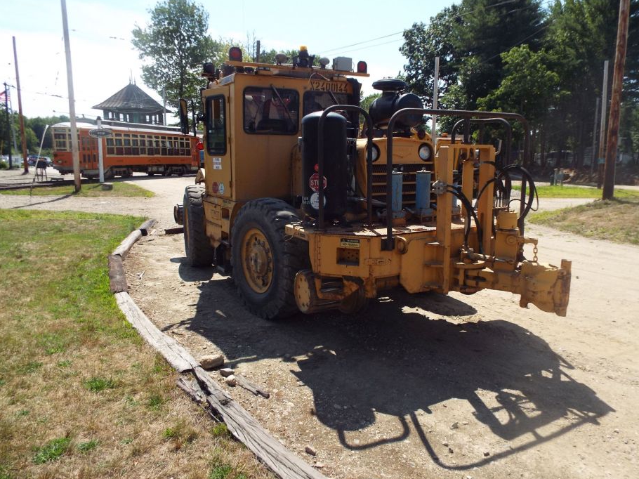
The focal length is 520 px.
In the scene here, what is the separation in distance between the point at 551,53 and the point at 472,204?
3441cm

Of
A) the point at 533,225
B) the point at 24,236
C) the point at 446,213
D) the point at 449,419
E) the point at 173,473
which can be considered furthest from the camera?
the point at 533,225

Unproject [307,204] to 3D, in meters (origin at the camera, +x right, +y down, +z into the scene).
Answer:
(-0.11, -0.34, 5.09)

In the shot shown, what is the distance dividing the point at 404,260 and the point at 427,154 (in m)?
1.65

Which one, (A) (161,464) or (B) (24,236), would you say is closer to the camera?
(A) (161,464)

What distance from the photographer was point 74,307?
608 cm

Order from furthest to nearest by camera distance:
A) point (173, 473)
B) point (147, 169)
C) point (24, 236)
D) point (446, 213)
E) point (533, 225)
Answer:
point (147, 169), point (533, 225), point (24, 236), point (446, 213), point (173, 473)

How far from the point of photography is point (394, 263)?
4694mm

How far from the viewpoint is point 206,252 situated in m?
8.60

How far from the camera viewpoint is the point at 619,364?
4.73m

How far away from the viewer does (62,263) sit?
8.25 meters

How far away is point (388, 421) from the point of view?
383 centimetres

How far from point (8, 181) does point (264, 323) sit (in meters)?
30.1

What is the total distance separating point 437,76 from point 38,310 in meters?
20.7

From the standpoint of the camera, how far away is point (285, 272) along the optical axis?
214 inches

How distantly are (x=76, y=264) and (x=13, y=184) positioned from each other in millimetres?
22760

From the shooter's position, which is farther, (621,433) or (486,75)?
(486,75)

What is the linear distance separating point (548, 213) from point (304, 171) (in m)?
12.3

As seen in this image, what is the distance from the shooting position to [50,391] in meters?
4.02

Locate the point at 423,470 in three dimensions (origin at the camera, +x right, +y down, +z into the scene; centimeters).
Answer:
(66, 147, 325)

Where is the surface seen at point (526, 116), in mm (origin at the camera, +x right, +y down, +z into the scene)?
(12788, -7588, 31693)

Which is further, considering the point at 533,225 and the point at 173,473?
the point at 533,225

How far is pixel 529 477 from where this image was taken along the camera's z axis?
315 centimetres
